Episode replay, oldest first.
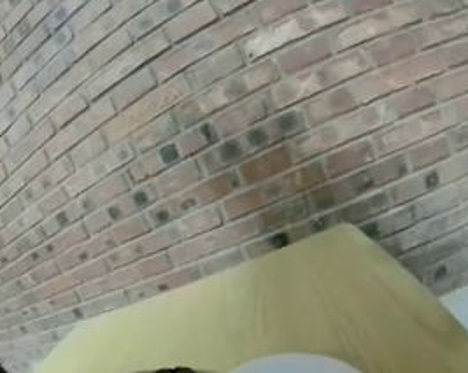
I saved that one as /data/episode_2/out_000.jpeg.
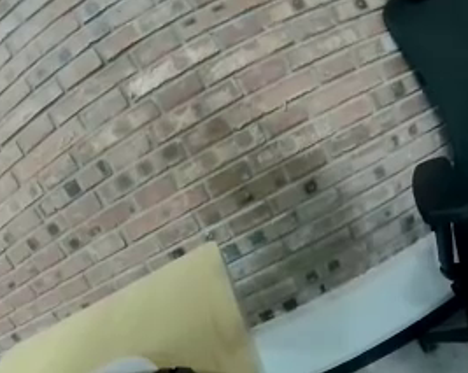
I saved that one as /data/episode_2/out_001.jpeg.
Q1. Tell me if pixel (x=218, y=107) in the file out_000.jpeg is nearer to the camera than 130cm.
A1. yep

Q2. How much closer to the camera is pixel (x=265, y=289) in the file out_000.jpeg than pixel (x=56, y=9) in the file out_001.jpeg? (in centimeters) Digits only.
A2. 18.4

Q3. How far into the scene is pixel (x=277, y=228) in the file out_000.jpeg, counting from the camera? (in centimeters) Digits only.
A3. 62.3

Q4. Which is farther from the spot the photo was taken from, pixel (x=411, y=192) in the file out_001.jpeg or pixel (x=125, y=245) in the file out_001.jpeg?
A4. pixel (x=411, y=192) in the file out_001.jpeg

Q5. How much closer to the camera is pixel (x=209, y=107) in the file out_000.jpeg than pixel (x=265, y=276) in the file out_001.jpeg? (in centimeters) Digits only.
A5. 13.1

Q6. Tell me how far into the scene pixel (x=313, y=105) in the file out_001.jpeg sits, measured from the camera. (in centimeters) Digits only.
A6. 66.2

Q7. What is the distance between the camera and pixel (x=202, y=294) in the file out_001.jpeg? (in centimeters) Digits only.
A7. 32.0

